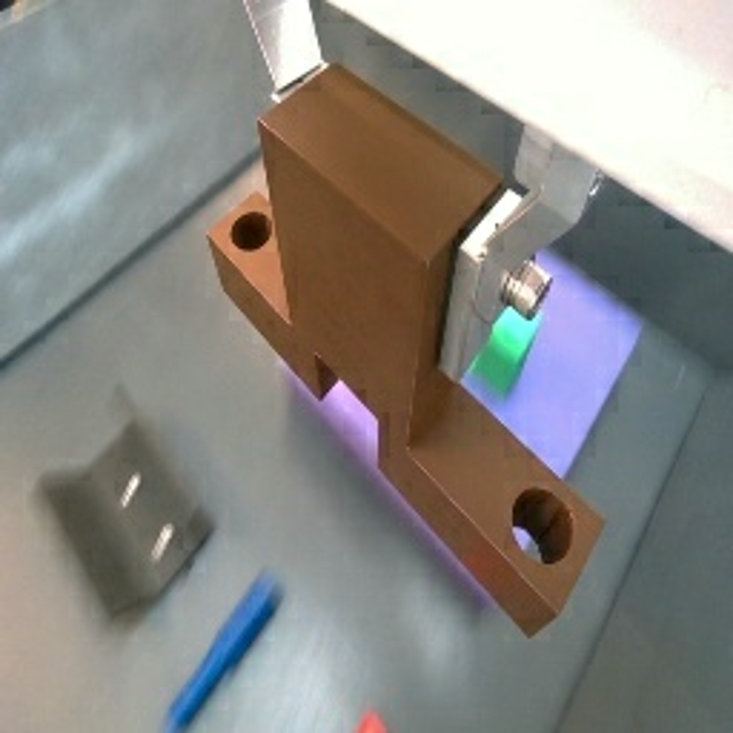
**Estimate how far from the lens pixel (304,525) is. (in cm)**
38.7 cm

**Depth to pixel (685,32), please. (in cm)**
5.4 cm

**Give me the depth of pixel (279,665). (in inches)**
13.5 in

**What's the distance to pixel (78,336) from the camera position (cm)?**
47.1 cm

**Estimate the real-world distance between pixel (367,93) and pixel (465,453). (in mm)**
92 mm

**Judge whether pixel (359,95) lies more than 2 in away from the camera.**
Yes

